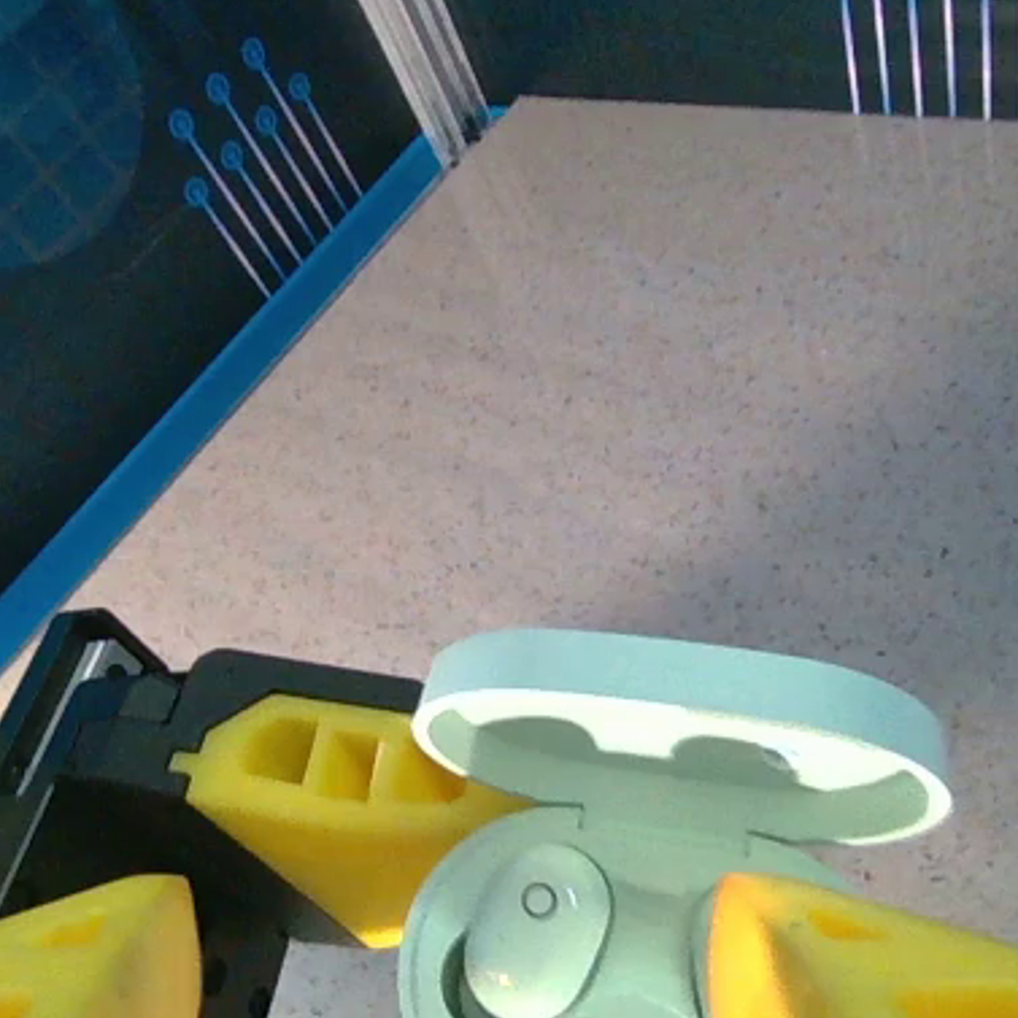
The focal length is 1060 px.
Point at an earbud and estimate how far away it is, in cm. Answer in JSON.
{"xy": [544, 916], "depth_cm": 12.6}
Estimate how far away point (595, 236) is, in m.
0.65
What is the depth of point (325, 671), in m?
0.16
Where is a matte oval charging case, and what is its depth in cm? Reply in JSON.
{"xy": [676, 762], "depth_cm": 13.2}
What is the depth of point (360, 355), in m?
0.67
